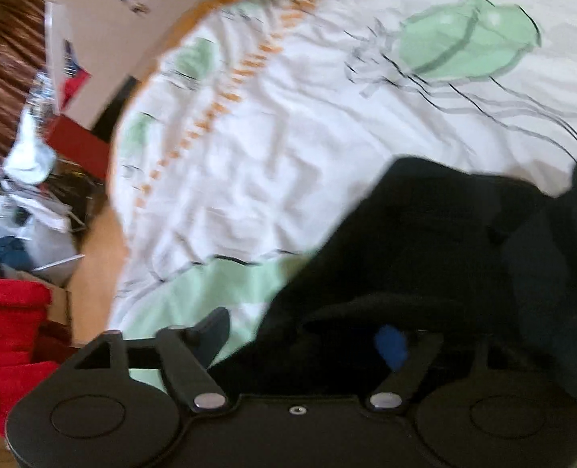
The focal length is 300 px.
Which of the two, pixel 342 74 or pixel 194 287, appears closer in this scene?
pixel 194 287

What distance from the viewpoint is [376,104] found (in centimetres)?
30.7

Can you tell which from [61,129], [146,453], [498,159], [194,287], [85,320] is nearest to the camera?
[146,453]

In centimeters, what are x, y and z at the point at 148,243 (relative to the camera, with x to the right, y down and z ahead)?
(-19.2, 1.2, 37.8)

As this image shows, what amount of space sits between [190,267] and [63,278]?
1.892m

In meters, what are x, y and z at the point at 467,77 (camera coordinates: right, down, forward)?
(0.201, -0.182, 0.261)

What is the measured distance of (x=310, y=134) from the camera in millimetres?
356

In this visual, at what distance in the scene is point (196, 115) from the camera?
581 mm

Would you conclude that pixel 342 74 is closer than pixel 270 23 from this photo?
Yes

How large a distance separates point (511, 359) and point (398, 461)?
0.054 metres

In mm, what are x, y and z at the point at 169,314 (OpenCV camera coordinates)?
(-114, 76, 261)

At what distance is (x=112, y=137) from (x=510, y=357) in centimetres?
104.7

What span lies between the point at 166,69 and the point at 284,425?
823 millimetres

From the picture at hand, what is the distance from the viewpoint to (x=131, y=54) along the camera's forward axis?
0.724 metres

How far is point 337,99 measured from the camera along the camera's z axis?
0.354 meters

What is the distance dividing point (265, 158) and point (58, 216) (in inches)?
70.42

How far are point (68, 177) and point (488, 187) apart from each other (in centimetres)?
217.7

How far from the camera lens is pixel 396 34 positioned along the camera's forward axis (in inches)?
14.42

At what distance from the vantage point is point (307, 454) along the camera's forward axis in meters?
0.041

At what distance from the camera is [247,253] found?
309 millimetres

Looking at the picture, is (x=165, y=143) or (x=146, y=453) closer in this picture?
(x=146, y=453)

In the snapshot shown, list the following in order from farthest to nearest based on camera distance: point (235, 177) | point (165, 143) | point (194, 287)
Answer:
point (165, 143), point (235, 177), point (194, 287)

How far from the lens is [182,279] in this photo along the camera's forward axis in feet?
0.939
